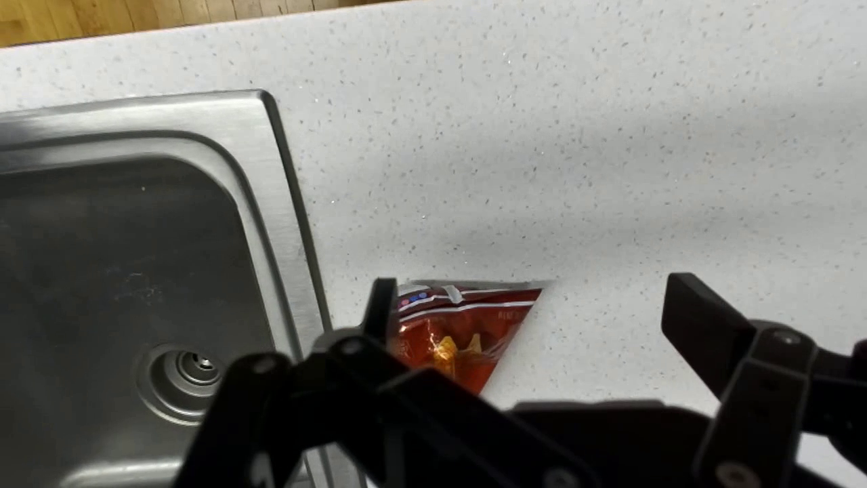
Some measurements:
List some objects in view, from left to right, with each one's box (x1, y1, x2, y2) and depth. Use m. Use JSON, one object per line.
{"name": "stainless steel sink", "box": [0, 92, 324, 488], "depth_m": 0.510}
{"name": "red plastic food bag", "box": [386, 282, 542, 394], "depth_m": 0.328}

